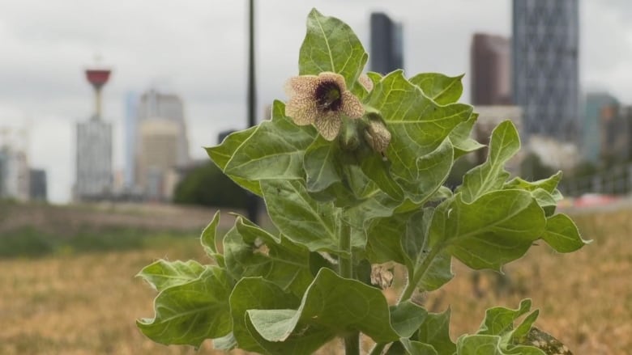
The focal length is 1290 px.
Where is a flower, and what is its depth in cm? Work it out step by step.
Location: (321, 102)
Endpoints: (285, 90), (361, 115)
Apparent size = sqrt((361 - 285)^2 + (115 - 90)^2) = 80 px
True size: about 3.1 cm
Depth = focal length * true size / apparent size = 1290 * 3.1 / 80 = 50.0 cm
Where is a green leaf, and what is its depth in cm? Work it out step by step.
Location: (330, 310)
Endpoints: (249, 317), (387, 307)
Apparent size = sqrt((387 - 249)^2 + (317 - 307)^2) = 138 px
True size: about 5.3 cm
Depth = focal length * true size / apparent size = 1290 * 5.3 / 138 = 49.5 cm
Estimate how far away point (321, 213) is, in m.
0.502
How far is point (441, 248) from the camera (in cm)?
50.6
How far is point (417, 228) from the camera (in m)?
0.505
